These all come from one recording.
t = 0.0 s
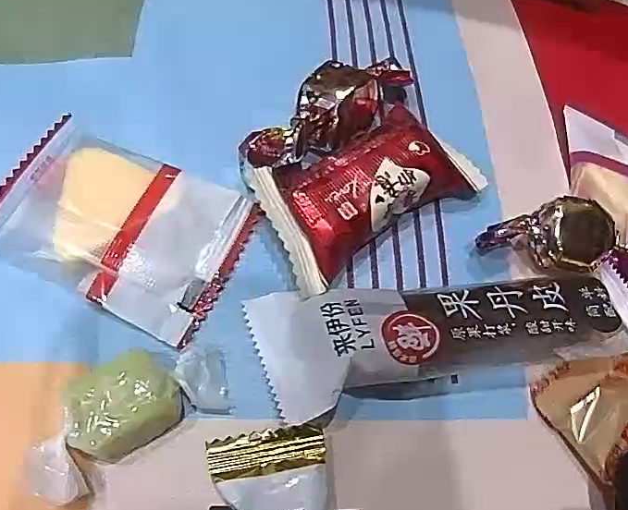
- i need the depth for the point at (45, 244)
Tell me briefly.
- I'd estimate 13.0 cm.
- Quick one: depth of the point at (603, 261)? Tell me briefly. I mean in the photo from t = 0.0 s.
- The camera is 14.8 cm from the point at (603, 261).
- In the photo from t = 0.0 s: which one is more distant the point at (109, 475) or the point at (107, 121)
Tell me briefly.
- Probably the point at (107, 121).
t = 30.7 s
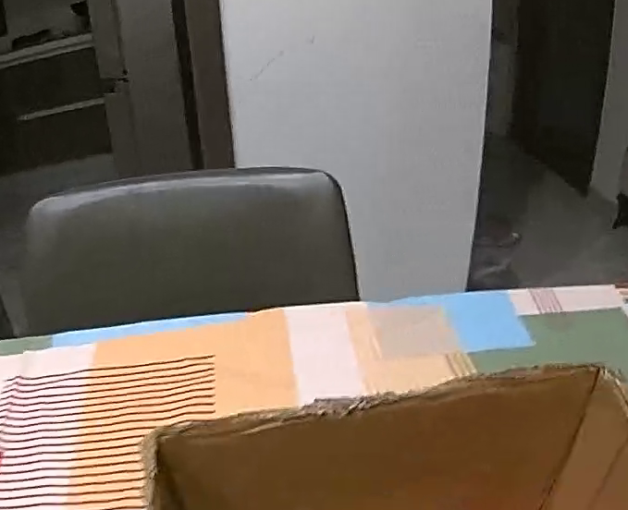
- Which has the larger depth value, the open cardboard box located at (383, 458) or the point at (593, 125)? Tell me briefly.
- The more distant is the point at (593, 125).
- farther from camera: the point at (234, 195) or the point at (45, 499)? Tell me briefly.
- Looks like the point at (234, 195).
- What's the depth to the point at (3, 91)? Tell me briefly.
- Maybe 282.3 cm.
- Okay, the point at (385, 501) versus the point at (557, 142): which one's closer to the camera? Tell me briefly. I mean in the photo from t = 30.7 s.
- Pretty sure it's the point at (385, 501).
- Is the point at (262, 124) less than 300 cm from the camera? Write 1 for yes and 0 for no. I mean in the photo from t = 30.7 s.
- 1
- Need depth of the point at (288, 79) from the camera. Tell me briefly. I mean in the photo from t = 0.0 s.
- It's 17.2 cm away.
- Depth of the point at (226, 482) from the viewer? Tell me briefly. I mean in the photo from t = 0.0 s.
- It's roughly 11.6 cm from the lens.
